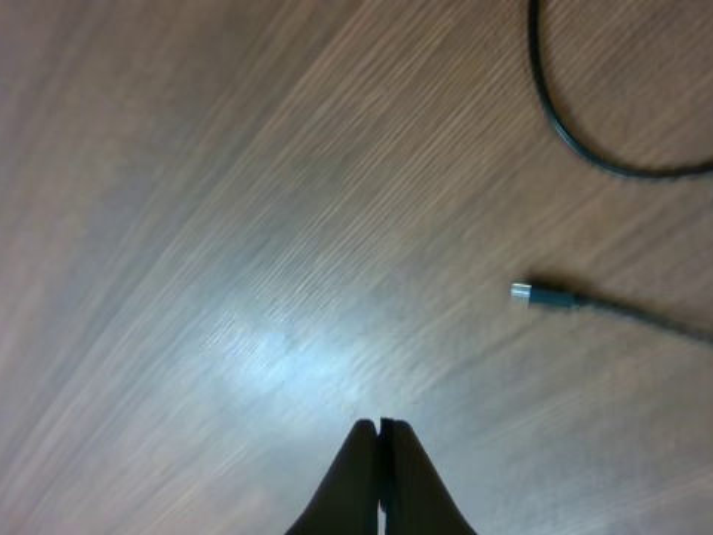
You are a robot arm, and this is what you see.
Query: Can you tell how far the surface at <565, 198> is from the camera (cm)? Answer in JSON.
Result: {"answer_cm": 17.3}
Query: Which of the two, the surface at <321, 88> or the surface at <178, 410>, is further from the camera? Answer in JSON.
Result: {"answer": "surface at <178, 410>"}
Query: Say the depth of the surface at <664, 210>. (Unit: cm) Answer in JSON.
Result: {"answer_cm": 15.9}
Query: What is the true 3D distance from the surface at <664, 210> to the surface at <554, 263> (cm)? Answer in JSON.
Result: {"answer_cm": 4.1}
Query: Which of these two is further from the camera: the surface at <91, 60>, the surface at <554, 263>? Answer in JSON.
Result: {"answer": "surface at <91, 60>"}
